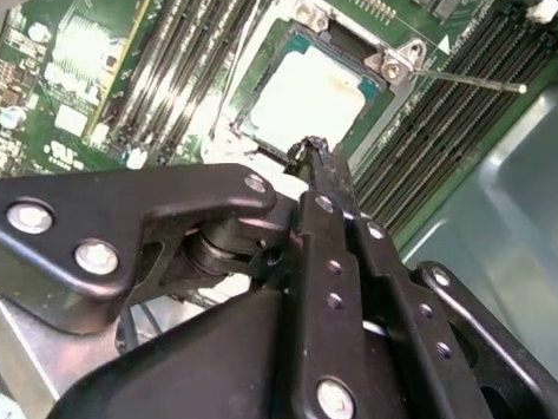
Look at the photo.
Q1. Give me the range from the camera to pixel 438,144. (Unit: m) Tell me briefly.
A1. The distance between the lens and pixel 438,144 is 0.230 m.

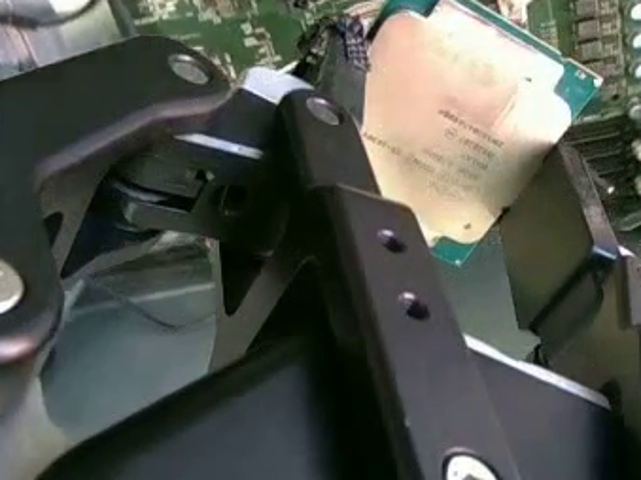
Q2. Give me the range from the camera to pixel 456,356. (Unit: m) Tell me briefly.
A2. The distance between the lens and pixel 456,356 is 0.079 m.

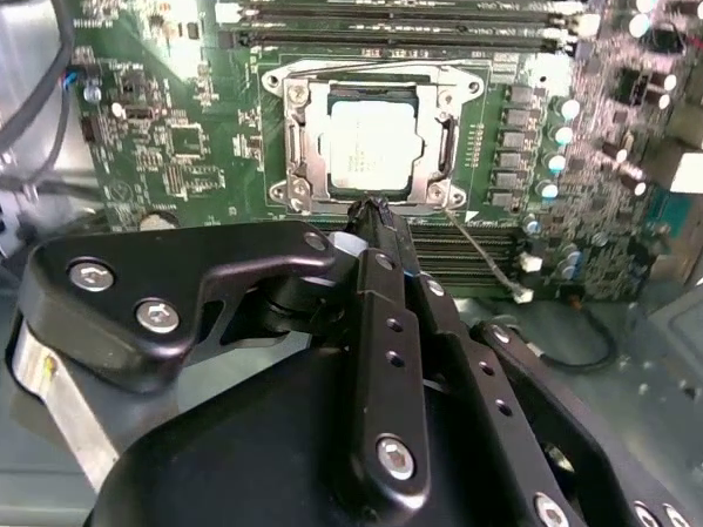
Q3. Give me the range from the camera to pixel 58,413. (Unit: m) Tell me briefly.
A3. The distance between the lens and pixel 58,413 is 0.074 m.

